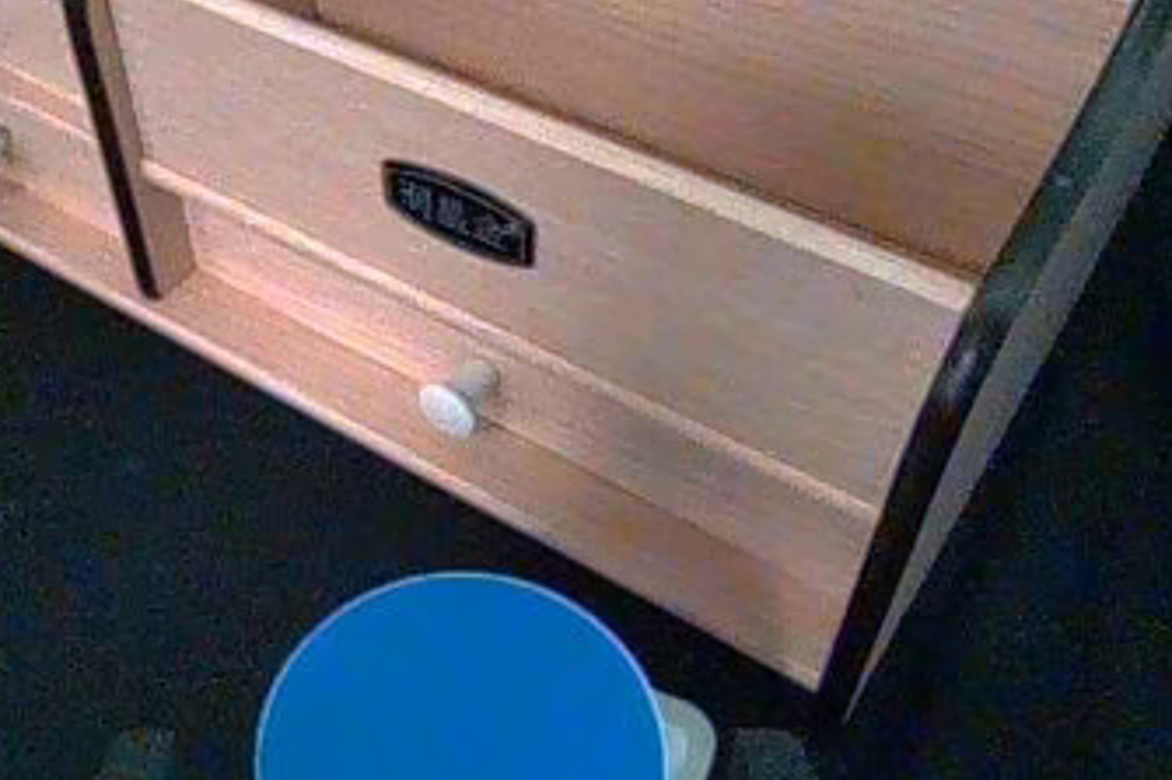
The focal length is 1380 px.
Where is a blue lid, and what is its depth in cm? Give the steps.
Location: (456, 736)
Opposite edges: (260, 766), (662, 766)
Apparent span = 662 - 260 = 402 px
Actual span ≈ 5.1 cm
Distance from the camera = focal length * actual span / apparent span = 1380 * 5.1 / 402 = 17.5 cm
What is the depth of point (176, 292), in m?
0.305
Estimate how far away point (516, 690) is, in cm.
18.2
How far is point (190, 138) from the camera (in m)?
0.266
